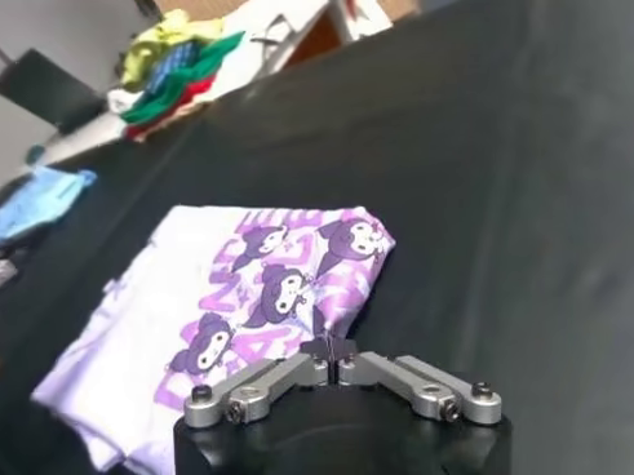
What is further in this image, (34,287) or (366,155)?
(34,287)

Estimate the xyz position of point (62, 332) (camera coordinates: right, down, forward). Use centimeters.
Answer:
(-29.2, 10.9, 47.5)

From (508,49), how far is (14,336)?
2.159 ft

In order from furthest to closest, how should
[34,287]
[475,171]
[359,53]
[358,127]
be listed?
[34,287] → [359,53] → [358,127] → [475,171]

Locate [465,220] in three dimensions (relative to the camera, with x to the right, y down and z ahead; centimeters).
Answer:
(9.4, -1.1, 27.1)

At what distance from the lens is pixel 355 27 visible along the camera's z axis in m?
1.156

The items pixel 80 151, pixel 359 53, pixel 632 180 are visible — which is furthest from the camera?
pixel 80 151

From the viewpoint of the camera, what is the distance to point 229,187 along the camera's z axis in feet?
1.599

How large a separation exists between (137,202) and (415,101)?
0.432m

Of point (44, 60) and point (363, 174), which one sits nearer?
point (363, 174)

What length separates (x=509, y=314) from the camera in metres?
0.214

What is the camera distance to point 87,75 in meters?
3.393

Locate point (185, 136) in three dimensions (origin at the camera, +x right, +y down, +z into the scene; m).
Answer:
(-0.223, -0.171, 0.714)

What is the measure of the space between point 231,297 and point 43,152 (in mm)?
1480

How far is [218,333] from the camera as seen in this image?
0.886ft

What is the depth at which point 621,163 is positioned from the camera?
0.238 metres

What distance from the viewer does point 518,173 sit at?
0.273 m

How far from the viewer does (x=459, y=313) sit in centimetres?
22.9

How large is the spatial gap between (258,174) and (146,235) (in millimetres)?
174

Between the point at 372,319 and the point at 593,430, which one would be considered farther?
the point at 372,319

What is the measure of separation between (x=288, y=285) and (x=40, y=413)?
0.286 metres

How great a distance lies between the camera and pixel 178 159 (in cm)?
65.8

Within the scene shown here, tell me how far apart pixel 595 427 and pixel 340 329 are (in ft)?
0.410
